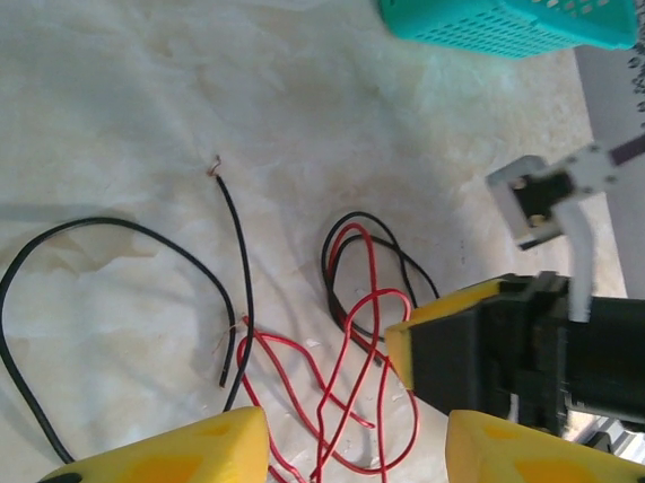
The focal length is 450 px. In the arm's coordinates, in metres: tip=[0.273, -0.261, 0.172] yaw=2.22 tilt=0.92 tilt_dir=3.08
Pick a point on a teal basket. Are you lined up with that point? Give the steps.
Teal basket: pixel (441, 16)
Where the gripper would land if lowered straight down: (144, 387)
Gap right in the image ≈ 0.153 m
Gap up in the image ≈ 0.246 m
Image right, in the arm's axes = (cos(yaw), sin(yaw)) = (cos(2.22), sin(2.22)) = (-0.605, 0.797)
Image up, in the arm's axes = (-sin(yaw), cos(yaw)) = (-0.797, -0.605)
Move = gap right * image right + gap up * image up = 0.153 * (-0.605, 0.797) + 0.246 * (-0.797, -0.605) = (-0.289, -0.027) m
Goal = tip + move = (0.273, -0.261) + (-0.289, -0.027) = (-0.016, -0.288) m
Length of the move = sqrt((-0.289)^2 + (-0.027)^2) = 0.290 m
Lined up (within 0.02 m)? 0.290 >= 0.02, so no
